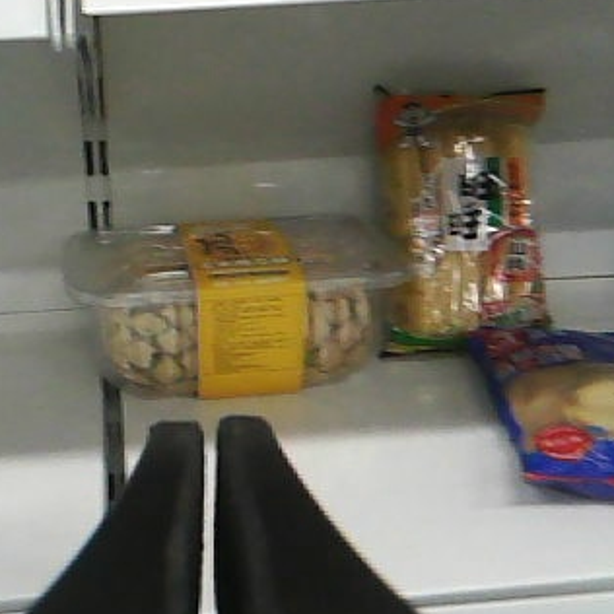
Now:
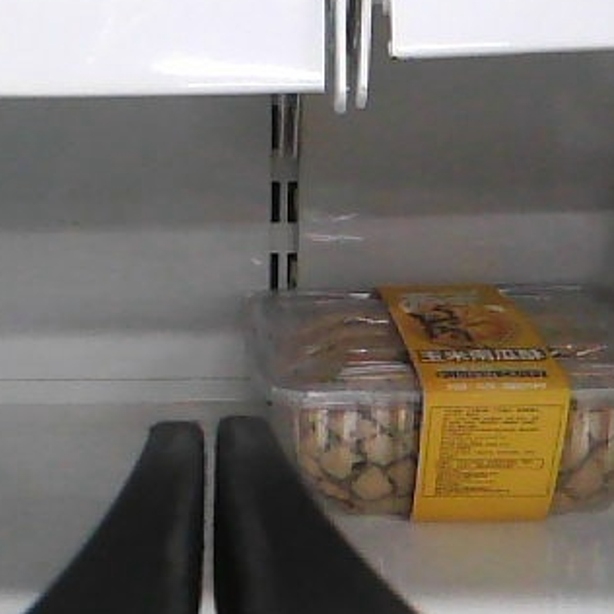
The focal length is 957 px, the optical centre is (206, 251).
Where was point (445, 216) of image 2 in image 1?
[227, 165]
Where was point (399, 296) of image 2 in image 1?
[190, 228]
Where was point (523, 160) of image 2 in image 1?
[284, 116]
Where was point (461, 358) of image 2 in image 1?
[228, 265]
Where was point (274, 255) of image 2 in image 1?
[92, 202]
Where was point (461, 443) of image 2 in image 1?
[229, 329]
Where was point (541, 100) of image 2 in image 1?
[293, 67]
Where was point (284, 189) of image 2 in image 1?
[96, 147]
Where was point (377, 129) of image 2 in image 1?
[167, 95]
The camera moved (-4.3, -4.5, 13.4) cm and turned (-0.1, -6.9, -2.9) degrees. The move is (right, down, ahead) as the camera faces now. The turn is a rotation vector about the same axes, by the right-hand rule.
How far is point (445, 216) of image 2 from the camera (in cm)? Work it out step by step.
Match in image 1: (227, 165)
Lens distortion: small
Without the rotation = (227, 165) rotated by (0.1, 6.9, 2.9) degrees = (348, 167)
Parallax in x = 348 - 445 = -97 px
Pixels from centre = 348 - 206 = 142 px
Depth = (focal length * move right - pixels from centre * move ahead) / parallax = (957 * (-4.3) - 142 * 13.4) / (-97) = (-4115.1 - 1902.8) / (-97) = -6017.9 / (-97) = 62.0 cm
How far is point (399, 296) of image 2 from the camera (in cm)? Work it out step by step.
Match in image 1: (190, 228)
Lens distortion: small
Without the rotation = (190, 228) rotated by (0.1, 6.9, 2.9) degrees = (307, 228)
Parallax in x = 307 - 399 = -92 px
Pixels from centre = 307 - 206 = 101 px
Depth = (focal length * move right - pixels from centre * move ahead) / parallax = (957 * (-4.3) - 101 * 13.4) / (-92) = (-4115.1 - 1353.4) / (-92) = -5468.5 / (-92) = 59.4 cm
